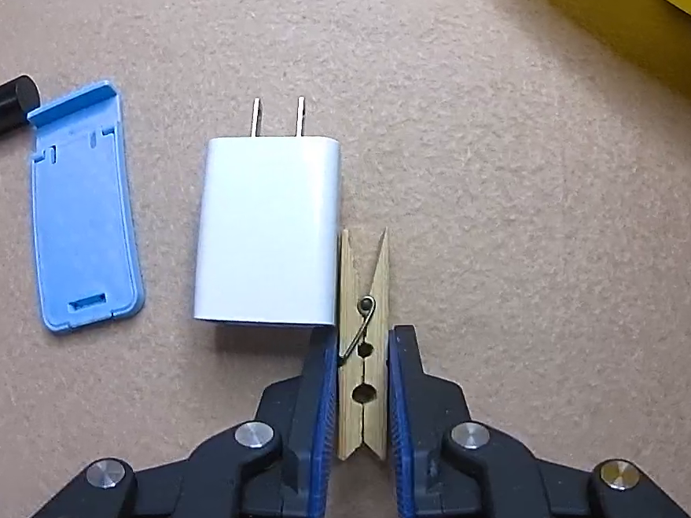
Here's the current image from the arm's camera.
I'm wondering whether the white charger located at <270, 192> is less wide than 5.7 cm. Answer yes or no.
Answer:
Yes.
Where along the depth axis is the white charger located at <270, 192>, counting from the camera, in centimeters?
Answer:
11.7 cm.
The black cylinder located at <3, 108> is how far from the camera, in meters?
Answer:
0.135 m.
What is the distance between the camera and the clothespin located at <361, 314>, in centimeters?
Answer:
12.7 cm.
